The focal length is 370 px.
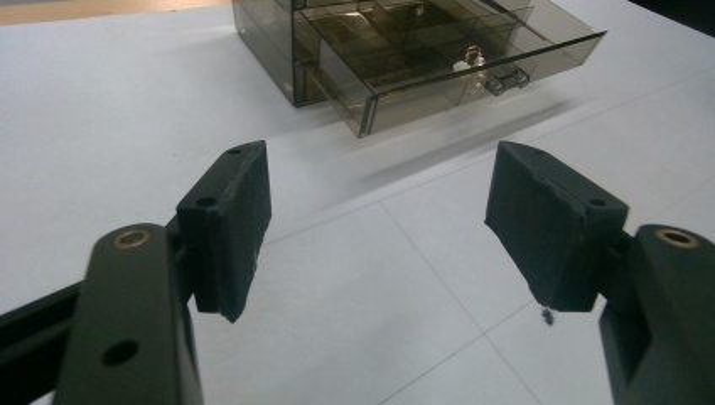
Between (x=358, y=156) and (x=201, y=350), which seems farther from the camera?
(x=358, y=156)

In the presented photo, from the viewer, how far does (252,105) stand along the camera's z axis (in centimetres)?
26.9

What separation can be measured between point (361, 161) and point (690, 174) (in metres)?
0.252

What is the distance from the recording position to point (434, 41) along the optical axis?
298 mm

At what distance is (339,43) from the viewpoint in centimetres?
25.5

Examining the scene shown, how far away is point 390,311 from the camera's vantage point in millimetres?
176

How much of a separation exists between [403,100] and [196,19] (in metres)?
0.257

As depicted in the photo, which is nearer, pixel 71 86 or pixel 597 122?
pixel 71 86

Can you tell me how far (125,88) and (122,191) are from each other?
0.350 feet

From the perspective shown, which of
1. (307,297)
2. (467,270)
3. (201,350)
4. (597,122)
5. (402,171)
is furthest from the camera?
(597,122)

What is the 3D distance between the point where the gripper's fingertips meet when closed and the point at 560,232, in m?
0.050

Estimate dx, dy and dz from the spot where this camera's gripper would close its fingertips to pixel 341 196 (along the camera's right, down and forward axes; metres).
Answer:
(-0.014, 0.001, 0.112)

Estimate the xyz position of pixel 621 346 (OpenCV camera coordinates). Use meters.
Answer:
(0.050, 0.027, 0.068)

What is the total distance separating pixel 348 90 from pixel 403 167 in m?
0.064

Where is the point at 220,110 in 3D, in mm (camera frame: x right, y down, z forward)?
(-99, -66, 262)

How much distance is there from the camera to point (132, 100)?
25.8 centimetres

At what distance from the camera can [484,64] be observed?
22.7cm

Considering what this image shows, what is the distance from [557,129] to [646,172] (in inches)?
2.75

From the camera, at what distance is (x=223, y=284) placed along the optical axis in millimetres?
82

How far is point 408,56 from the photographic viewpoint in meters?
0.296

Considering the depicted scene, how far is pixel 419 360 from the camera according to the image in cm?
16.2

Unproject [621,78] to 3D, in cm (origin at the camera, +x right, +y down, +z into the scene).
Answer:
(26.6, -12.5, 36.5)

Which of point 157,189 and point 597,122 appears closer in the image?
point 157,189

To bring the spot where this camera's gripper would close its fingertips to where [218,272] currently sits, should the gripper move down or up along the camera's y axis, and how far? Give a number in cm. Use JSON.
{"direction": "down", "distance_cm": 2.0}

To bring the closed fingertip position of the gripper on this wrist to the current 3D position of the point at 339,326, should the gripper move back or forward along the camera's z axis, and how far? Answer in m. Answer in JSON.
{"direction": "forward", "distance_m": 0.061}

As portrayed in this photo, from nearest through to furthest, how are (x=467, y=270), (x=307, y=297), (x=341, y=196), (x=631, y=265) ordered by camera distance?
(x=631, y=265) < (x=307, y=297) < (x=467, y=270) < (x=341, y=196)

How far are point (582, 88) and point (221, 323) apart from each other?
1.195 feet
